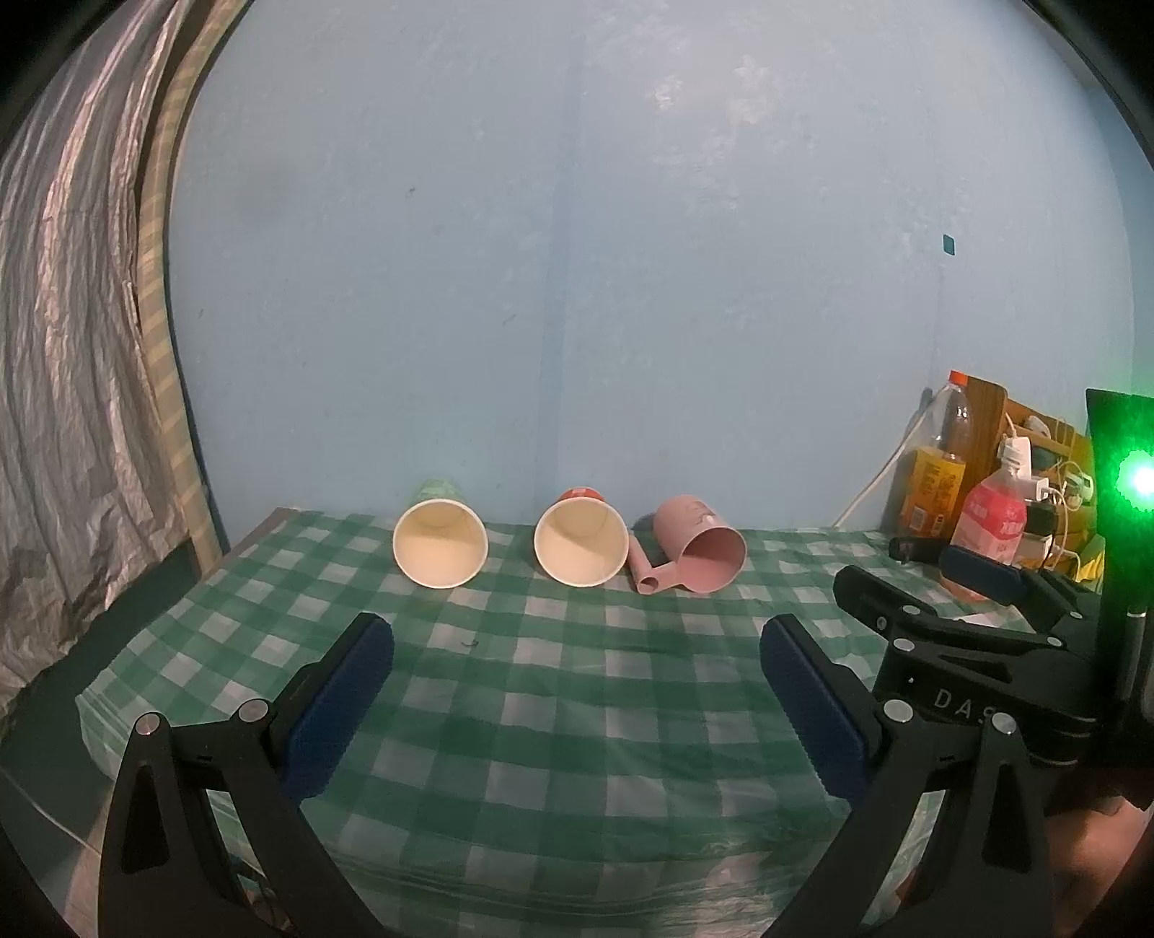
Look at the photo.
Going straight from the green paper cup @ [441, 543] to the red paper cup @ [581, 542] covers 14.0 centimeters.
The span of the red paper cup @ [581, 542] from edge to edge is 9.0 centimeters.
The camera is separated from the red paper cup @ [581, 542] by 43.9 centimeters.
